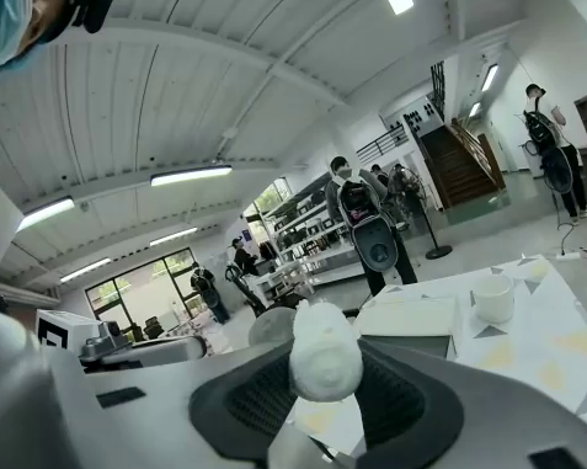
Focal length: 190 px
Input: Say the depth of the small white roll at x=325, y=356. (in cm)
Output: 7 cm.
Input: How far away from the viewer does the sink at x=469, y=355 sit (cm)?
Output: No sink in view, so I can't say.
